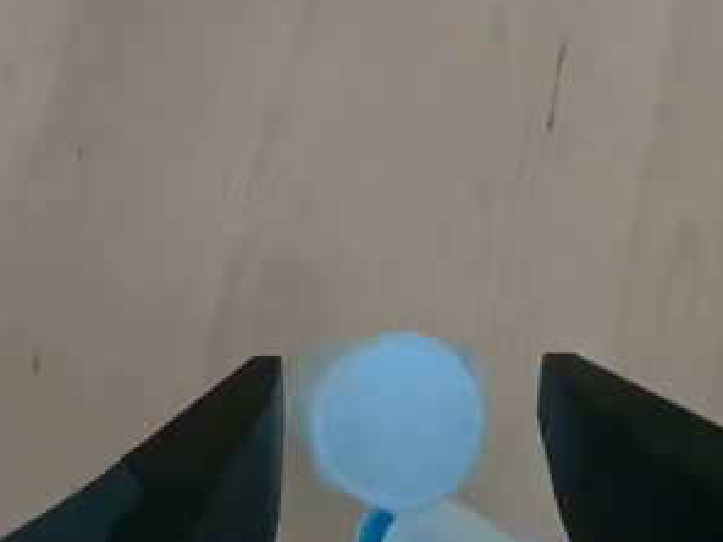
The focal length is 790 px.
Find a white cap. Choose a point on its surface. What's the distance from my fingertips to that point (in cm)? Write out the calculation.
Where the fingertips would meet: at (414, 396), depth ≈ 10.9 cm
White cap: at (396, 413), depth ≈ 11.5 cm
Forward = object depth - fingertip depth = 11.5 - 10.9 = 0.6 cm
Right of the fingertips ≈ -0.2 cm
Down from the fingertips ≈ 0.4 cm
Total distance = sqrt(forward^2 + right^2 + down^2) = sqrt(0.6^2 + (-0.2)^2 + 0.4^2) = 0.7 cm
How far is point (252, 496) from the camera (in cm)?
8.4
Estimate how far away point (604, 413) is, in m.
0.087
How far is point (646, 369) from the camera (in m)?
0.192
